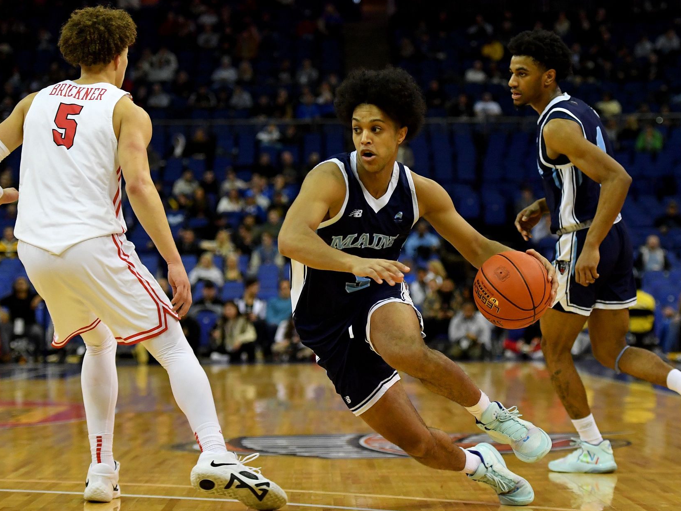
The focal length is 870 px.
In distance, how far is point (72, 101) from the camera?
11.5 ft

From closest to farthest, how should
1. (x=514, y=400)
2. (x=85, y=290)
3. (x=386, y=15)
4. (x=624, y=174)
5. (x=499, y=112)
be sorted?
1. (x=85, y=290)
2. (x=624, y=174)
3. (x=514, y=400)
4. (x=499, y=112)
5. (x=386, y=15)

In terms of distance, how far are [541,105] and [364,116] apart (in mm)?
1392

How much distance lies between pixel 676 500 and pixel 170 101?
49.8ft

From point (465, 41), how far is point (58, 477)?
17444 mm

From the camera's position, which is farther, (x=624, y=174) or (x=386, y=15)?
(x=386, y=15)

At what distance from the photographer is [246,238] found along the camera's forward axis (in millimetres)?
13794

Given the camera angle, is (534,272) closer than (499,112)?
Yes

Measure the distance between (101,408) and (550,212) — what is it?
2.45 m

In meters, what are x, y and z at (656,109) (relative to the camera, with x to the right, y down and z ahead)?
(6.27, -2.89, 17.22)

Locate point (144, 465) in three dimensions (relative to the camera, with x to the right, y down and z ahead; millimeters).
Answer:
(-1027, 1099, 4537)

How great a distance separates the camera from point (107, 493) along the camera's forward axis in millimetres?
3639

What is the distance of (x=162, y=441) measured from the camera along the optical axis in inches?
212

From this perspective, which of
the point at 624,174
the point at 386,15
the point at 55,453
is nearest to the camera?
the point at 624,174

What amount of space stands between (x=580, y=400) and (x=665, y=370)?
0.44 meters

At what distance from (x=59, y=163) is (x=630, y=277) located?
2840 mm

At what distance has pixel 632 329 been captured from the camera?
459 inches

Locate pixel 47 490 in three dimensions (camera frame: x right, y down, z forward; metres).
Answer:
(-1.32, 1.06, 3.91)

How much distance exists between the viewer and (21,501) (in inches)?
144

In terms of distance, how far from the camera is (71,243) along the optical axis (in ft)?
10.8

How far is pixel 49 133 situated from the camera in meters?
3.47

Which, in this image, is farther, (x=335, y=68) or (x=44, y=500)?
(x=335, y=68)

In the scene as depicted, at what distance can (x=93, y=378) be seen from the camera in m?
3.74
